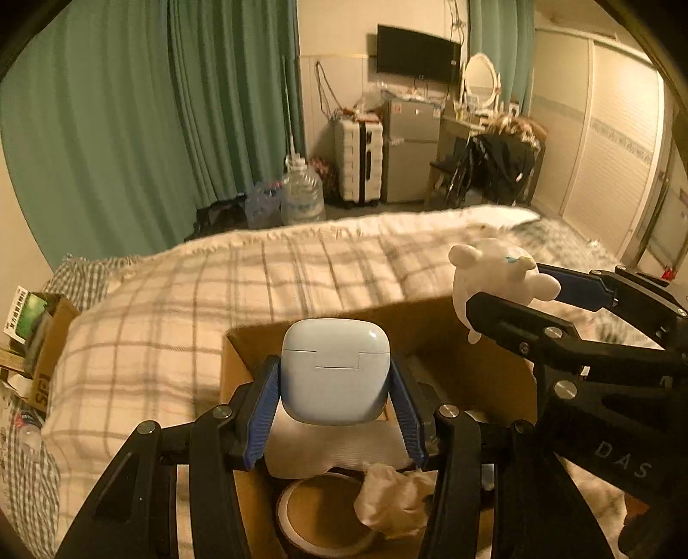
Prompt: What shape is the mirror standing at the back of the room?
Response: The mirror is oval.

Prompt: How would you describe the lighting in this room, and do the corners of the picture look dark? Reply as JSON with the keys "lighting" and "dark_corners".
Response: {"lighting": "dim and warm indoor light", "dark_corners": true}

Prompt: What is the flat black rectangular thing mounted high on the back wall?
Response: It is a flat-screen television or monitor.

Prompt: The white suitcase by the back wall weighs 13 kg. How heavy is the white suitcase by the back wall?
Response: 13 kg

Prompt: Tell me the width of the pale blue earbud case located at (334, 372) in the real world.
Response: 0.045 m.

